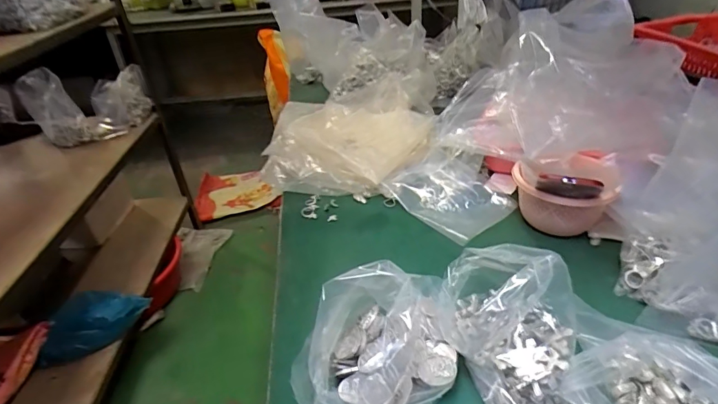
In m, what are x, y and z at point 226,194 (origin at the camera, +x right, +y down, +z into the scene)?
(-0.657, -0.036, 2.079)

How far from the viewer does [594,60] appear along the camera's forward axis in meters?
0.657

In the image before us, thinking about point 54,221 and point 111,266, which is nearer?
point 54,221

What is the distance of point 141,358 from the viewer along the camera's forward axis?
1331 millimetres

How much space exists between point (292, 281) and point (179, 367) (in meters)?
0.961

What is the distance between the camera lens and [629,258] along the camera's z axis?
55.9 centimetres

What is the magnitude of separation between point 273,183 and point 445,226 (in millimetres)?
317

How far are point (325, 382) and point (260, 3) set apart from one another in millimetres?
1815

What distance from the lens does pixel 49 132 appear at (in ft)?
4.345

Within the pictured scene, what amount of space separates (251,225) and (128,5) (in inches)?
40.62

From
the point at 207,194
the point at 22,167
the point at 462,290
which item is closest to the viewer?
the point at 462,290

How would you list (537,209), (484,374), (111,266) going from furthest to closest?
(111,266)
(537,209)
(484,374)

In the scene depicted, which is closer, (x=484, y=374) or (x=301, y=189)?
(x=484, y=374)

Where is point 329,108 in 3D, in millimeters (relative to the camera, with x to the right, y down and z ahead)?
(-75, -238, 1070)

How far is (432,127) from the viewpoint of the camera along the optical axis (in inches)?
33.84

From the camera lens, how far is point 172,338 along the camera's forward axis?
1405 millimetres

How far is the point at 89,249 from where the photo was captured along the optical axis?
1488mm

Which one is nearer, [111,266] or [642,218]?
[642,218]

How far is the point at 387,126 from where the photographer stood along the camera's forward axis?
3.034 ft

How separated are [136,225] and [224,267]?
1.208ft

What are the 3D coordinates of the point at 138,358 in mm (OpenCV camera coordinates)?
(-699, 495, 1333)

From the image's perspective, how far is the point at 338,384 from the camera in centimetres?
44.9

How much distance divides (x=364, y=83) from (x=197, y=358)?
101.0 cm
